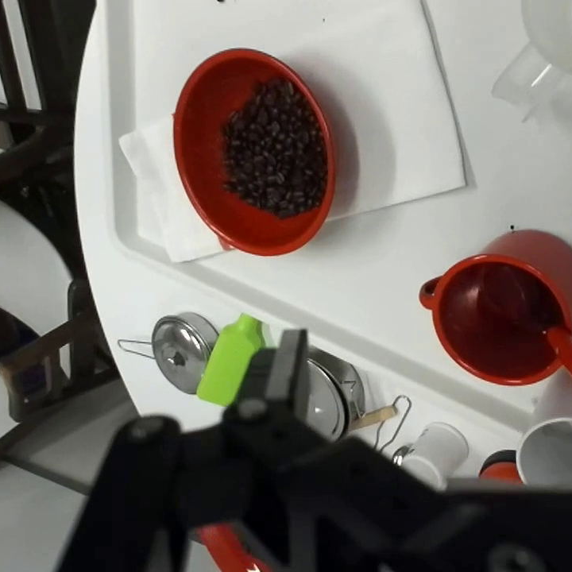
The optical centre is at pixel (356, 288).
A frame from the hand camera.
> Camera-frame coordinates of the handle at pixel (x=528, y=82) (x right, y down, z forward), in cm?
(11.6, -13.5, 38.6)
